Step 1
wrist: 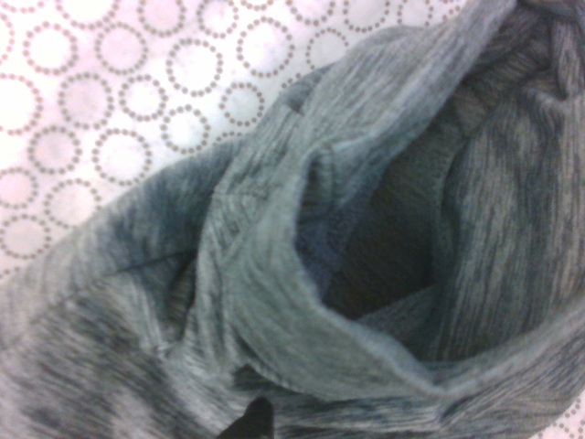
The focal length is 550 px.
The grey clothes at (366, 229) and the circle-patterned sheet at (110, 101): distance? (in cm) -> Roughly 9.9 cm.
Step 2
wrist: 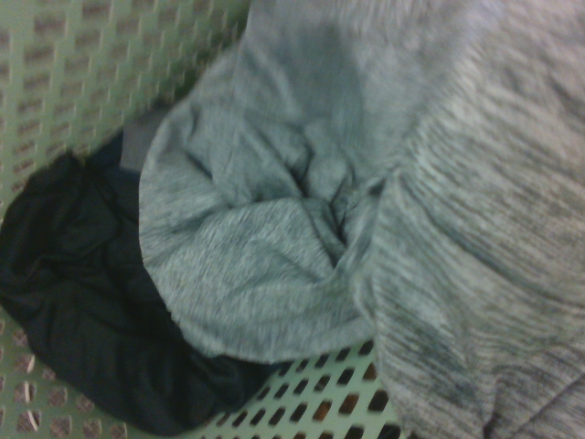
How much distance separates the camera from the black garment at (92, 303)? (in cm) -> Roughly 61.5 cm.
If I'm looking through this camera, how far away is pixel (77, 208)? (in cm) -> Roughly 65.2 cm.
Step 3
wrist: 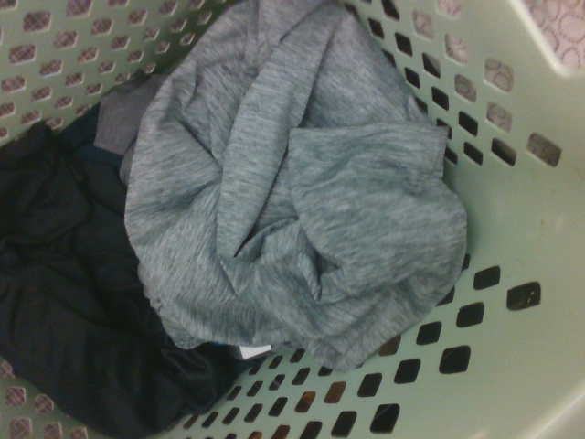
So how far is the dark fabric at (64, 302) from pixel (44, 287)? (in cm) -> Roughly 2.6 cm.
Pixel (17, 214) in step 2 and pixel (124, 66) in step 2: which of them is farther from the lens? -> Pixel (17, 214) in step 2.
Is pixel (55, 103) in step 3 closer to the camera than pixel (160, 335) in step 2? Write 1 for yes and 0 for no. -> 1
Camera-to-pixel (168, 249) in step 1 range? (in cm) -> Roughly 18.4 cm.
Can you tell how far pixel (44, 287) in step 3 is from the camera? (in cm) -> Roughly 59.1 cm.
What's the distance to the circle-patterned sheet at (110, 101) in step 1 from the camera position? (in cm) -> Roughly 18.9 cm.
